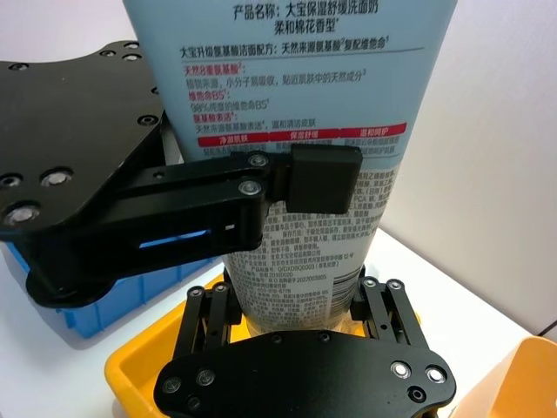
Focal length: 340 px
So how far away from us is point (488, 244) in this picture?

about 0.465 meters

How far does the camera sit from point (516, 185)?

about 0.415 meters

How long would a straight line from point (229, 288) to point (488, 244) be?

about 0.440 meters

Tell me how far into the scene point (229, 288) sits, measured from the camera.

about 0.152 meters

